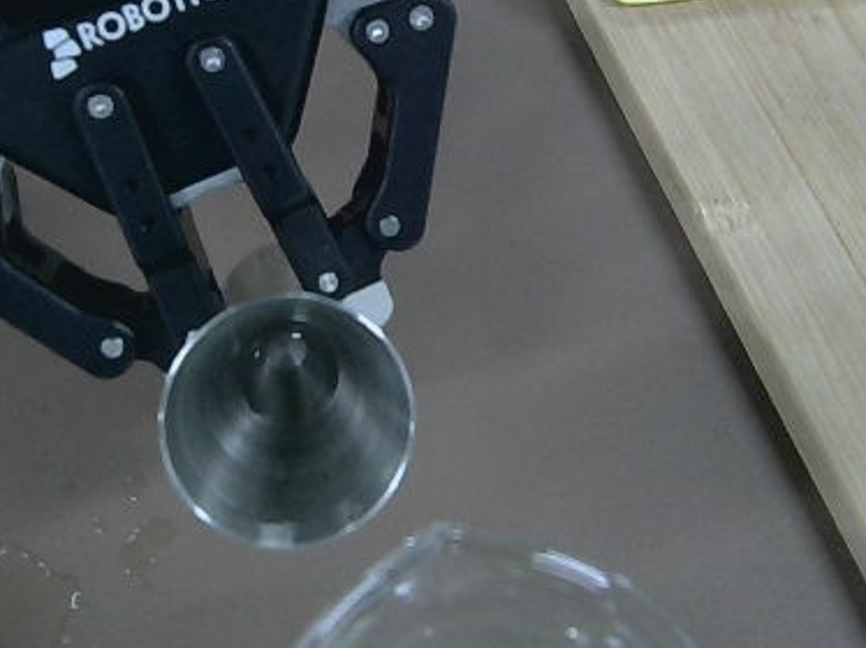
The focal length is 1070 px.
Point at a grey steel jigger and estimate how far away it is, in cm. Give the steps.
Location: (290, 401)
Edge pixels: (160, 421), (413, 421)
Span in the image = 413 − 160 = 253 px
Physical span ≈ 5.0 cm
Depth = focal length × physical span ÷ span in the image = 1070 × 5.0 ÷ 253 = 21.1 cm
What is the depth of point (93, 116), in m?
0.210
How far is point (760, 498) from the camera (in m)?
0.343
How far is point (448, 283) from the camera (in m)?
0.378
